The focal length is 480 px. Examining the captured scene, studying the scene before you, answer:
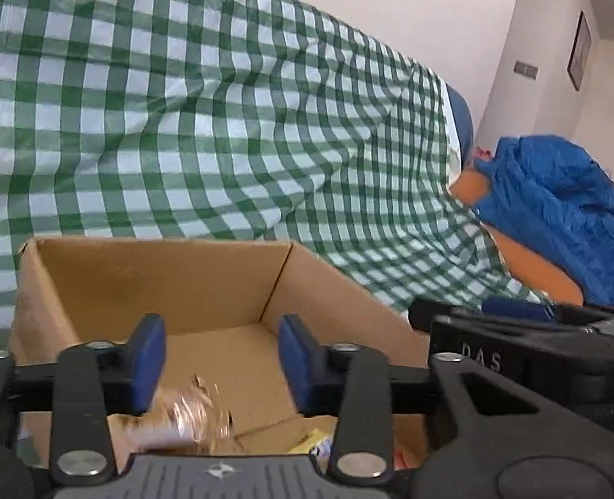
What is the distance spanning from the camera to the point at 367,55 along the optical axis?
0.993 m

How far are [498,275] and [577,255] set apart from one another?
0.262 meters

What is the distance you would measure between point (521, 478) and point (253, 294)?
0.444 metres

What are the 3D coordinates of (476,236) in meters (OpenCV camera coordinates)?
(0.445, -0.028, 1.192)

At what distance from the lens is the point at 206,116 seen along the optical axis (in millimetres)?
677

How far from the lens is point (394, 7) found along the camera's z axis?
118.0 cm

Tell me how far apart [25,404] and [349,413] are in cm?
6.5

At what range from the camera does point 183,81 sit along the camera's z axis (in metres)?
0.633

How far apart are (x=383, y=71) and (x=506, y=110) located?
7.289ft

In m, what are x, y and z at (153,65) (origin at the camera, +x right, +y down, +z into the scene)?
(-0.205, -0.252, 0.591)

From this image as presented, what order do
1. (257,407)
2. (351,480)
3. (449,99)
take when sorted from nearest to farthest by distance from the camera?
(351,480), (257,407), (449,99)

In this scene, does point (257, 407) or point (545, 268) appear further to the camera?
point (545, 268)

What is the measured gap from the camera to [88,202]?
543 millimetres

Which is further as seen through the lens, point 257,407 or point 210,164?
point 210,164

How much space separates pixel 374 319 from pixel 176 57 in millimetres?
454

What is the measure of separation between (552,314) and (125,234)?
1.548 feet

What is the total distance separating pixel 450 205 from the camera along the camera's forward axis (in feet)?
4.217

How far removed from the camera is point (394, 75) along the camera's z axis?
109.2 cm

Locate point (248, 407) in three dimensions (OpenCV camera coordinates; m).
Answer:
(-0.047, 0.137, 0.392)

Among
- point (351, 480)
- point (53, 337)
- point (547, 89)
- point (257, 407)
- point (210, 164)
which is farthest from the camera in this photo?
point (547, 89)

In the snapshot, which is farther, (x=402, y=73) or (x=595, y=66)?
(x=595, y=66)

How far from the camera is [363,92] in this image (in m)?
0.980

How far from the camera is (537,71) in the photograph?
107.74 inches
